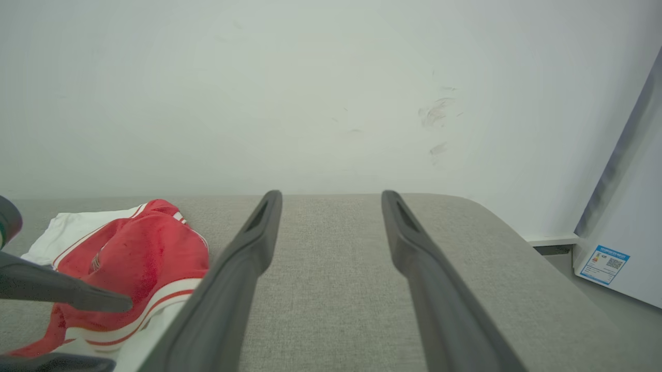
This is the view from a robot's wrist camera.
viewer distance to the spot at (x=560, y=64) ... 55 cm
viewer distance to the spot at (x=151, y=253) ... 23 cm
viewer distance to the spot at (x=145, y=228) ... 24 cm
